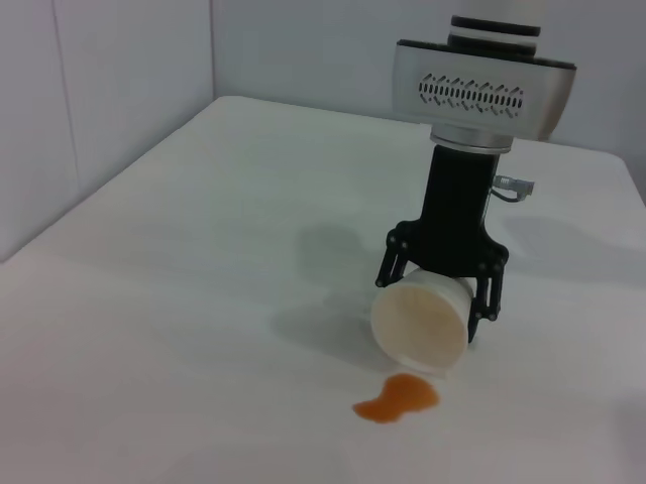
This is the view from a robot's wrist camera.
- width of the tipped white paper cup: 7.0cm.
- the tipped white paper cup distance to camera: 43.3cm.
